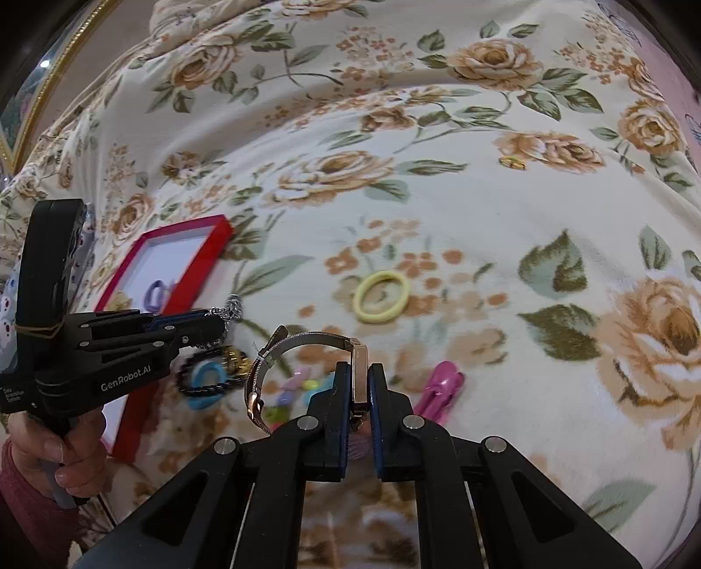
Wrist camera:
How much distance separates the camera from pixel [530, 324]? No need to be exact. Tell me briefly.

Along the camera's viewing axis, pixel [530, 324] is 5 inches out.

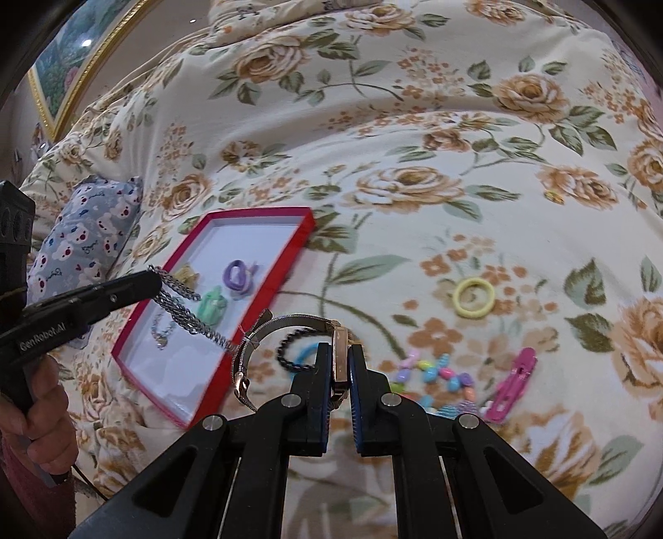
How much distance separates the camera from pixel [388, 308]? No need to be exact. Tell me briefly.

Along the camera's viewing axis, pixel [388, 308] is 9 inches out.

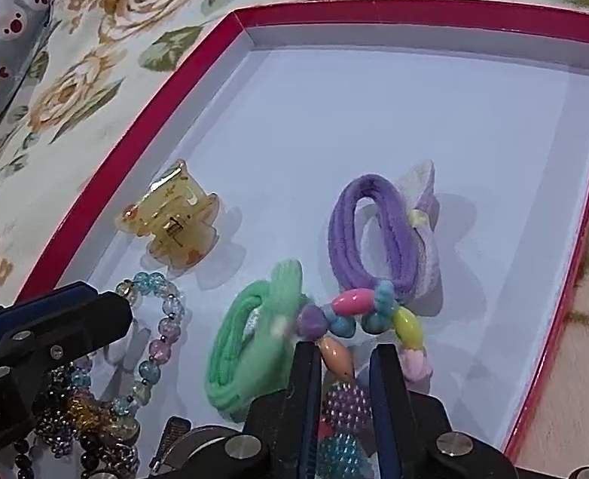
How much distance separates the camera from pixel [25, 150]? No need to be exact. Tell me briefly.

Along the camera's viewing axis, pixel [25, 150] is 18 inches out.

